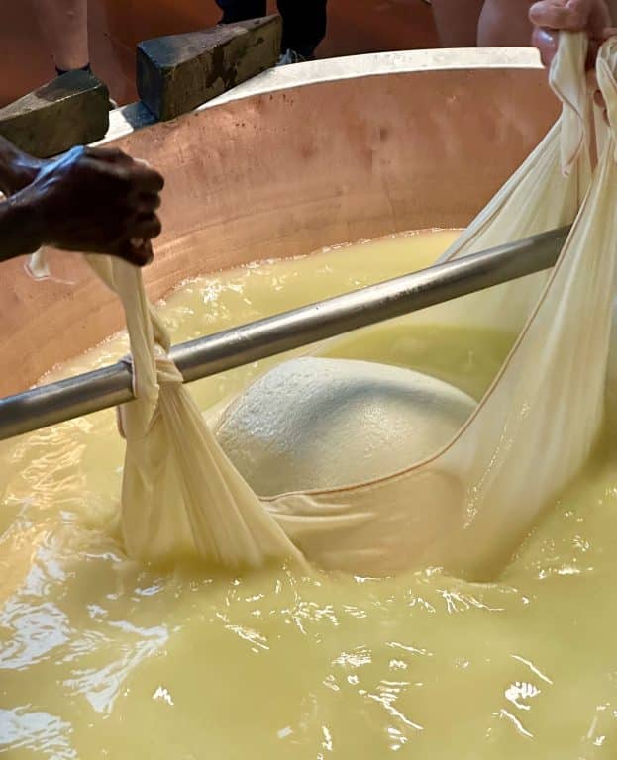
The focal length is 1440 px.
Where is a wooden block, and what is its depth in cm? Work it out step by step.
Location: (204, 63)
Edge pixels: (138, 89), (281, 32)
Span in pixels = √((281 − 138)² + (89 − 32)²) = 154 px
Actual span ≈ 21.0 cm
Depth = focal length × actual span / span in pixels = 1440 × 21.0 / 154 = 196.4 cm
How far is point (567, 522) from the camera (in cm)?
164.8
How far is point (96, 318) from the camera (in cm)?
196.2
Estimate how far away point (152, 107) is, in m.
1.950
